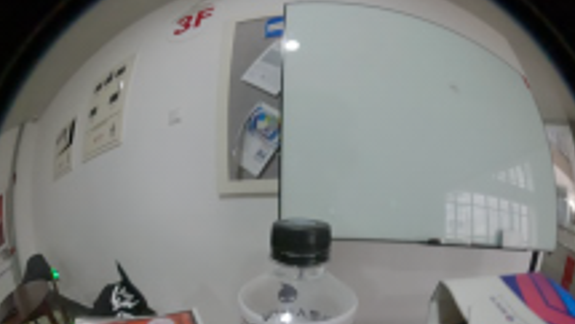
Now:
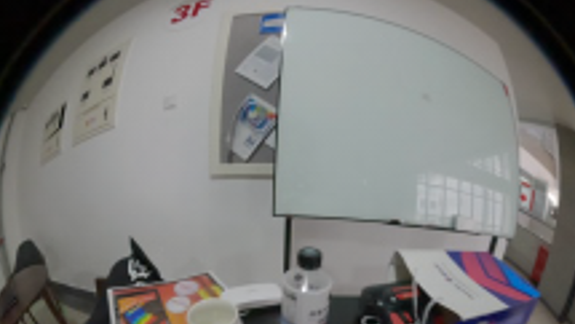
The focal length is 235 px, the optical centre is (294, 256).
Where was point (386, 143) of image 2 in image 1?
[416, 141]
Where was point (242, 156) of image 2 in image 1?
[252, 172]
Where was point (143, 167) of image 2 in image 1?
[149, 186]
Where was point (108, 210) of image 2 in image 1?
[116, 230]
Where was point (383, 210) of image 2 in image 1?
[419, 227]
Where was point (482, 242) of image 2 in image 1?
[522, 259]
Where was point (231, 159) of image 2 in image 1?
[241, 175]
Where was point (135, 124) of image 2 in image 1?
[140, 140]
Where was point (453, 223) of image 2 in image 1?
[499, 239]
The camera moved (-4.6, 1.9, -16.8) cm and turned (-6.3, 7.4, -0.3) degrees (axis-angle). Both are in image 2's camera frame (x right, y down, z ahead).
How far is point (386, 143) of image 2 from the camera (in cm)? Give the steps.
In image 1: (416, 141)
Lens distortion: too large to triangulate
Estimated depth ≈ 68.2 cm
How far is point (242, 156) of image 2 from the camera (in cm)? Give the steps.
In image 1: (252, 172)
Lens distortion: too large to triangulate
Estimated depth ≈ 107.5 cm
